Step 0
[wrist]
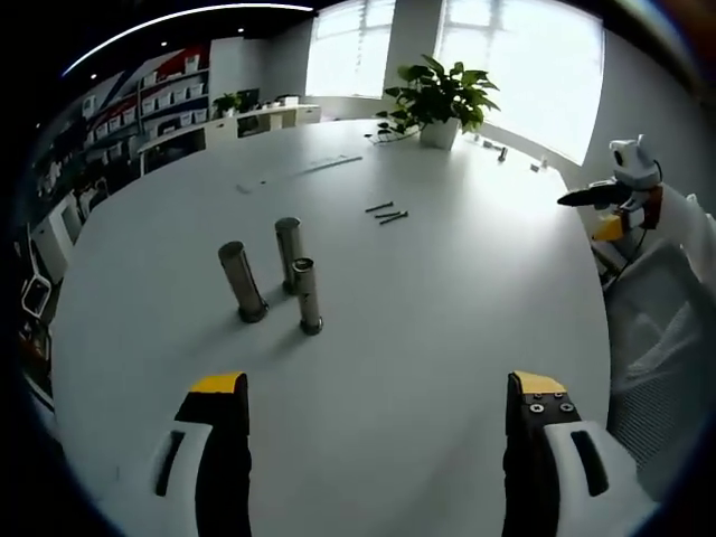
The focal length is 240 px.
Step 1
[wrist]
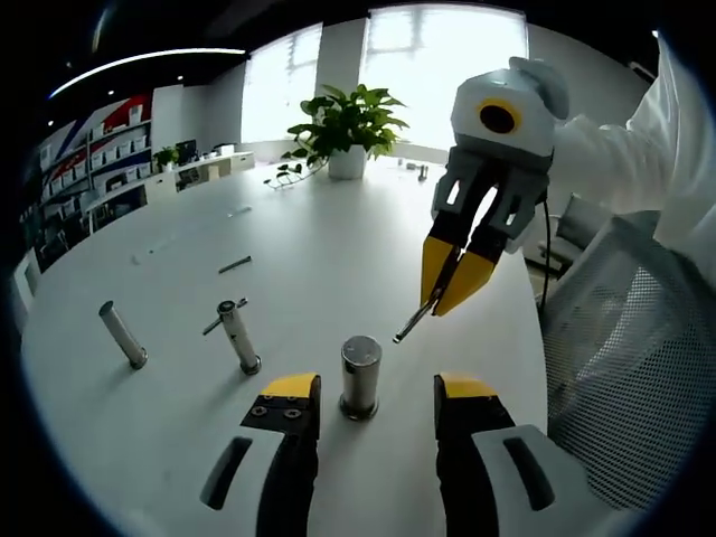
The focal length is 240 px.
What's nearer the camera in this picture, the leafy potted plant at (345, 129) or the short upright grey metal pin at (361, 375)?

short upright grey metal pin

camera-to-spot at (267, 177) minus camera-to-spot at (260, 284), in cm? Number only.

56.7

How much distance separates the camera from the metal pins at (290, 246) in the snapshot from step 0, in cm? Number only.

17.0

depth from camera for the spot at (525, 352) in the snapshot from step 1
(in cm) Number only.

19.0

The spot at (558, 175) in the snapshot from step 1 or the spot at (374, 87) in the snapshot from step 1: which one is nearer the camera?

spot at (558, 175) in the snapshot from step 1

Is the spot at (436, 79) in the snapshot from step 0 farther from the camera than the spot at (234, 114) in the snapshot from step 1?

No.

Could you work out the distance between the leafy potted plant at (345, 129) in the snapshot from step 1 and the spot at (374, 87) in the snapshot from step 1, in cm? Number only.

215.0

